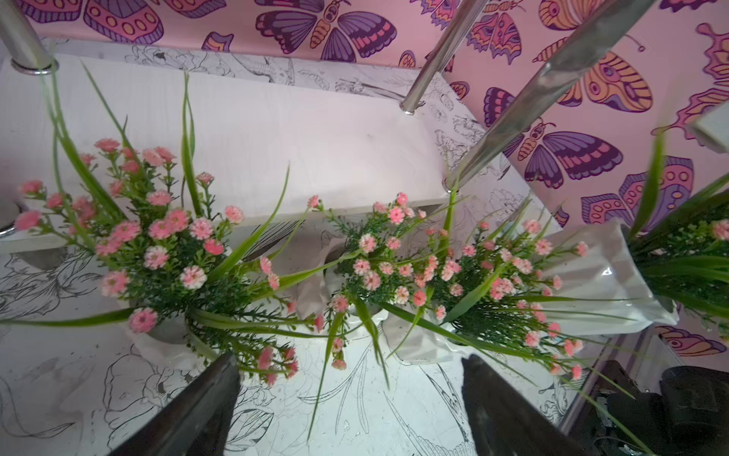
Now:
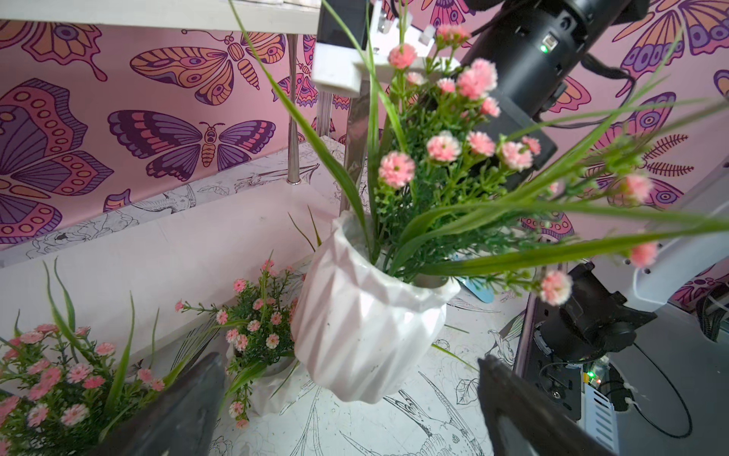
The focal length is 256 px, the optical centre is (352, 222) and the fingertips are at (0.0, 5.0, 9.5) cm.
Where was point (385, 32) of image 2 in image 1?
out of view
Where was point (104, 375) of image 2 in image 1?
[219, 241]
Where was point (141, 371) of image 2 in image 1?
[262, 260]
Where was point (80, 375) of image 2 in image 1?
[203, 232]
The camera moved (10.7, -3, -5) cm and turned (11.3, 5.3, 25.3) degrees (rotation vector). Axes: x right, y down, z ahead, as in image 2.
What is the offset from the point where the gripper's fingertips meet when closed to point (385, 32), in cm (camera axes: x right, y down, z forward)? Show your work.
Match in image 1: out of view, so can't triangulate
Depth ≈ 14.3 cm
Right of the camera ≈ 1.9 cm
Down from the camera ≈ -9.9 cm
Offset = (right, down, depth) - fingertips = (1.9, -9.9, 14.3) - (0.0, 5.0, 9.5) = (1.9, -14.9, 4.8) cm
Is that point where the fingertips would close? no
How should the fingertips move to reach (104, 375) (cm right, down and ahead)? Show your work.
Match in image 1: (219, 241)
Lens distortion: small
Corrected for the turn = (219, 241) rotated by (-11.3, -5.3, -25.3) degrees = (214, 362)
Disparity in x = 214 - 104 = 110 px
Pixels from centre = 214 - 352 = -138 px
Depth = (focal length × move right - pixels from centre × move ahead) / disparity = (256 × 10.7 - (-138) × (-5)) / 110 = (2739.2 - 690) / 110 = 2049.2 / 110 = 18.6 cm
Right of the camera ≈ -18.1 cm
Down from the camera ≈ 10.4 cm
Offset = (right, down, depth) - fingertips = (-18.1, 10.4, 18.6) - (0.0, 5.0, 9.5) = (-18.1, 5.4, 9.1) cm
Is that point where the fingertips would close? no
